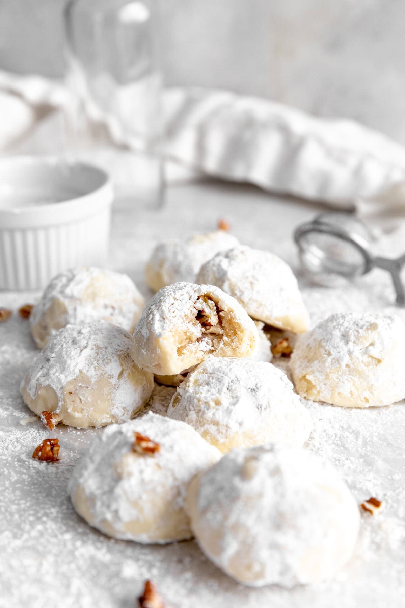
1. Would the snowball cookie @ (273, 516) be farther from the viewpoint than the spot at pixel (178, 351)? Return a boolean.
False
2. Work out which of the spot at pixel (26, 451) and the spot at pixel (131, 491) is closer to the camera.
The spot at pixel (131, 491).
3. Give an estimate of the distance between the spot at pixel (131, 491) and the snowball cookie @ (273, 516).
37 millimeters.
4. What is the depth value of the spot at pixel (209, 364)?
282 millimeters.
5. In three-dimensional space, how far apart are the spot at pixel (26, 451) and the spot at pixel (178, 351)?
53 millimeters.
